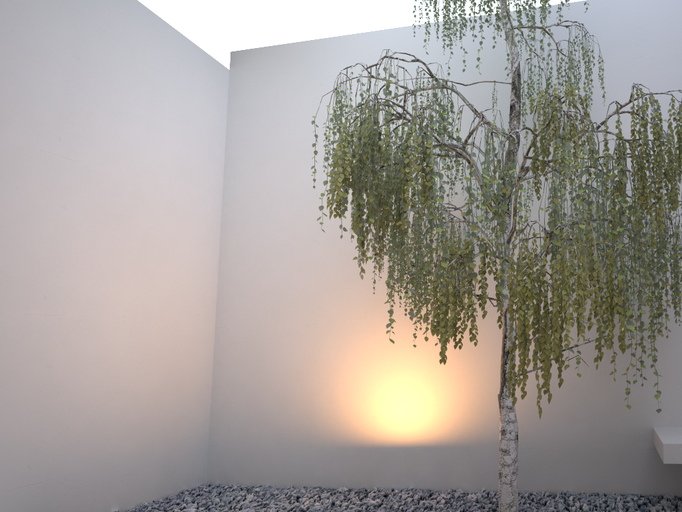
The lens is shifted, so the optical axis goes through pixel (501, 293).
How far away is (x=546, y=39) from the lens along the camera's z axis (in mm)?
4010

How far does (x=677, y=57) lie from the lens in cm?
381

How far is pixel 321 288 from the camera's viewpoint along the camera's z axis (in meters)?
4.13

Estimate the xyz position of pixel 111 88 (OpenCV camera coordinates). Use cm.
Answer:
(-239, -126, 342)

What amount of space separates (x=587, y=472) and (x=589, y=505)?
0.31 meters

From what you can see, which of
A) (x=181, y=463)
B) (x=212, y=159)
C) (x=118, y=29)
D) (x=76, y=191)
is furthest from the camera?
(x=212, y=159)

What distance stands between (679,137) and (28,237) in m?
3.36

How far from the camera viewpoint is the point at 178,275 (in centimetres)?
392

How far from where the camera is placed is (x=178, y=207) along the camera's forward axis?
3930 millimetres

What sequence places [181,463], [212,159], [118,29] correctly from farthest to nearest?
[212,159], [181,463], [118,29]

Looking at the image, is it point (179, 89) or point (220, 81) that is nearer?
point (179, 89)

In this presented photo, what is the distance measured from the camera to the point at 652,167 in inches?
105

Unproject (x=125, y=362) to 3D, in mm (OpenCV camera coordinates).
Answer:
(-2305, 424, 3471)

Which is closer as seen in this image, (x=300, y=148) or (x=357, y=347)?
(x=357, y=347)

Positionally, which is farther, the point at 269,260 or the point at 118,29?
the point at 269,260

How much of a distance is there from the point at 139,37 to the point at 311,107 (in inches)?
45.1

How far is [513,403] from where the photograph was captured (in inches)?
93.9

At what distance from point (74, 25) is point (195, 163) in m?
1.10

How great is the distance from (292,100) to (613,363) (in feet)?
10.4

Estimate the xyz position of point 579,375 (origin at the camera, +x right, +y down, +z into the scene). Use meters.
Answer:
(0.50, 0.49, 3.36)

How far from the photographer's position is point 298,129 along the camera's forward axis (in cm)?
432

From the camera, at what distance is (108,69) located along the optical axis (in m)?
3.41

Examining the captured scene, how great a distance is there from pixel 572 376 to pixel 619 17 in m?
2.51
